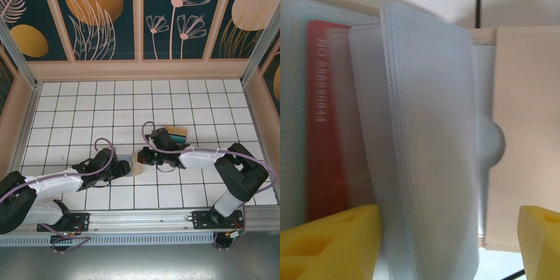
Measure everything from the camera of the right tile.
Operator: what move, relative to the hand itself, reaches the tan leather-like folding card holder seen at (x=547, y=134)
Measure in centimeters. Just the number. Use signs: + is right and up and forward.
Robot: (4.5, 1.4, 3.6)
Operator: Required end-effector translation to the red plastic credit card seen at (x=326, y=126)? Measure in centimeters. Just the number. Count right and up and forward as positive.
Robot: (-4.2, 3.1, 1.0)
